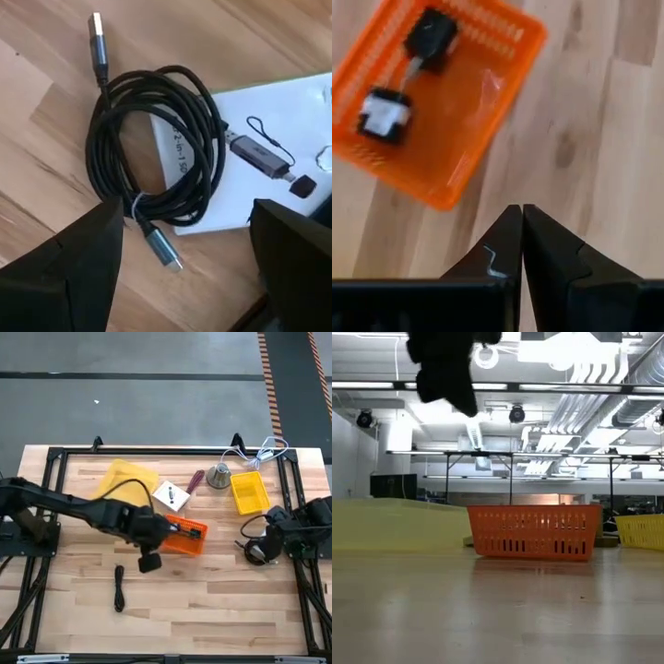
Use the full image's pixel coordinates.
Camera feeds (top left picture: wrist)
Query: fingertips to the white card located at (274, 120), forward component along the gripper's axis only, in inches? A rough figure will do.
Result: Looking down the gripper's axis, the fingertips are behind the white card located at (274, 120) by 3 inches.
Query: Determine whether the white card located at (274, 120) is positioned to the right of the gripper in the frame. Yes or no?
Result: Yes
